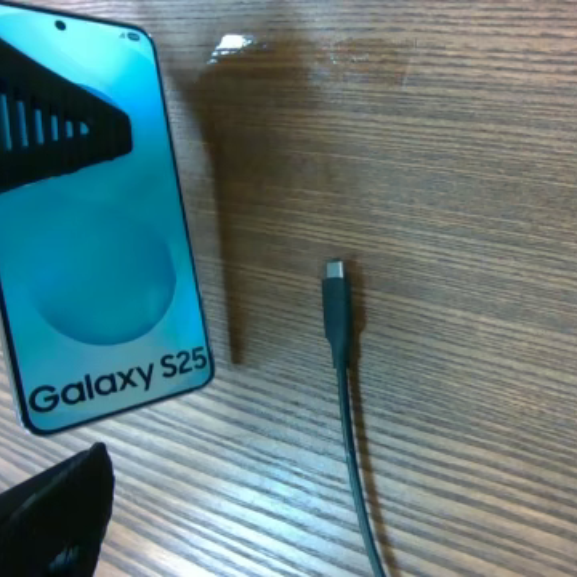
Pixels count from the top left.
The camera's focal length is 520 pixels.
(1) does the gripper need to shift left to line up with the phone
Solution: yep
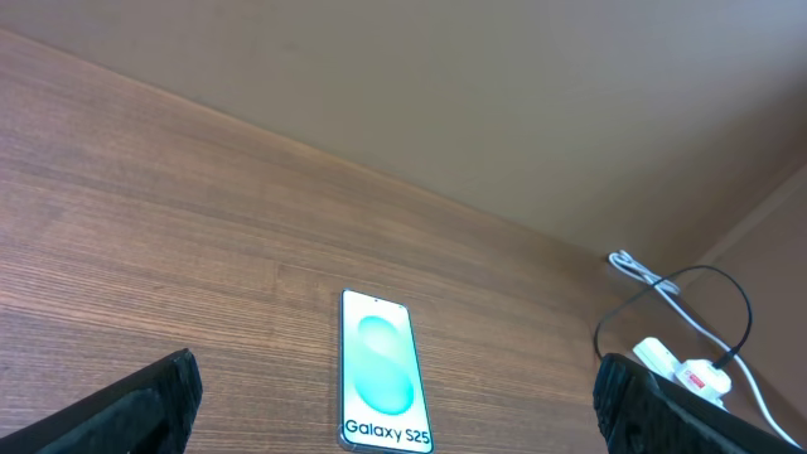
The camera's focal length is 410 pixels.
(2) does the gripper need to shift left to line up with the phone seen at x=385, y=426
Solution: yep
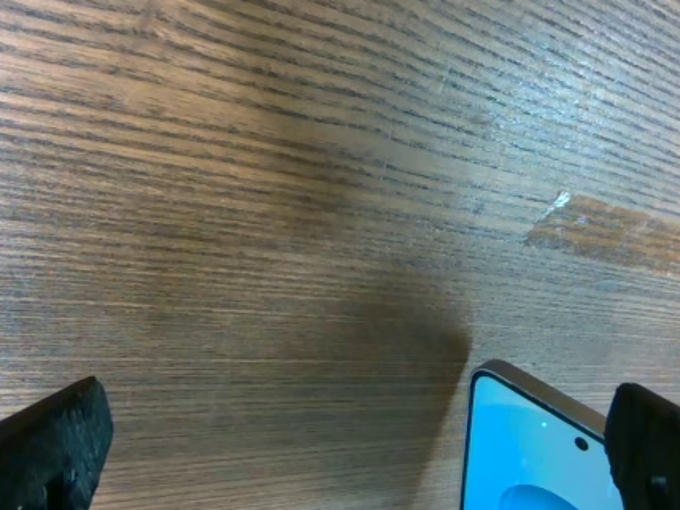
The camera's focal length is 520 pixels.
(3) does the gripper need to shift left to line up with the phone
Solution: nope
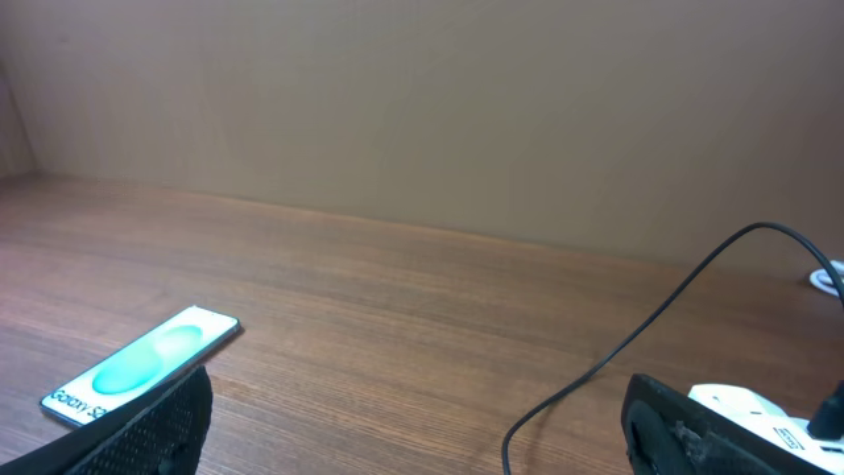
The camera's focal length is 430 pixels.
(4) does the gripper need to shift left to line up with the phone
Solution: yep
